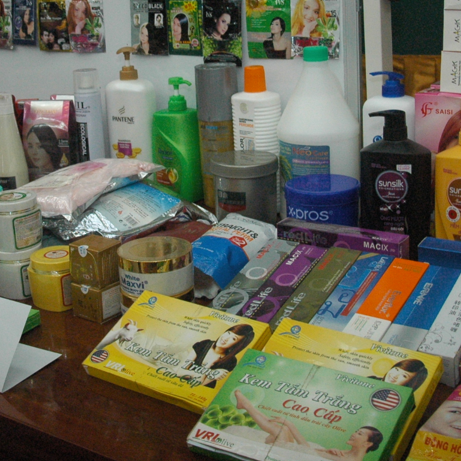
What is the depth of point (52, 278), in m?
1.19
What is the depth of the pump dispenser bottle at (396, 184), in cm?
127.0
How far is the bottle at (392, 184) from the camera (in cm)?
127.0
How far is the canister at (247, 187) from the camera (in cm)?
155.0
